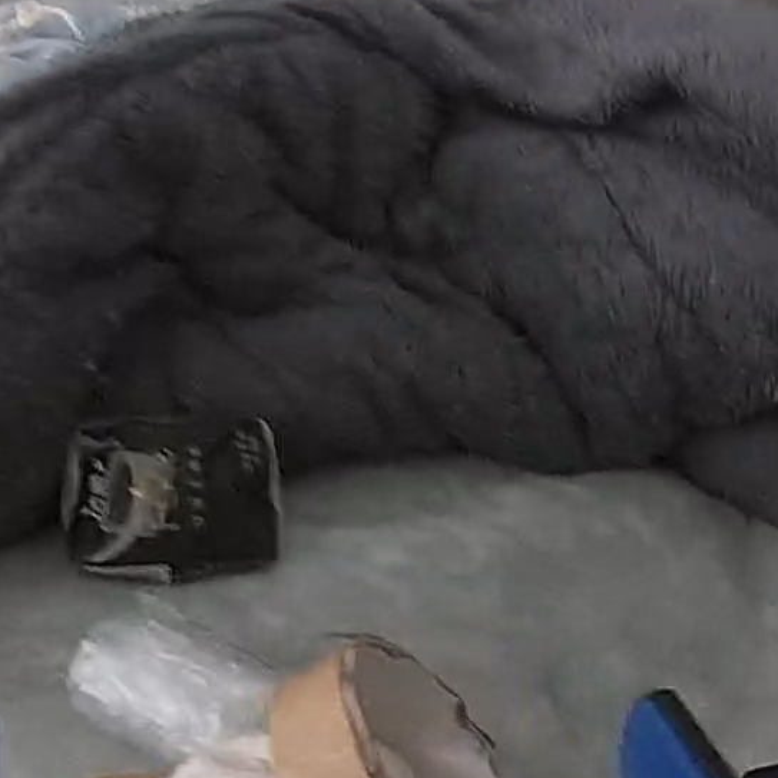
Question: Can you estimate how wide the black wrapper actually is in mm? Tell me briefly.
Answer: The estimated width of the black wrapper is 77mm.

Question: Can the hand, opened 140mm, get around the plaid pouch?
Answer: I can't answer that: there isn't a plaid pouch in the photo.

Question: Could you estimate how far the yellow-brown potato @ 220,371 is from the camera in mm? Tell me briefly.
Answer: I can't tell, because I don't see any yellow-brown potato.

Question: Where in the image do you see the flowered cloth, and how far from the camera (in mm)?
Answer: I'd need a view that shows the flowered cloth, and this one doesn't.

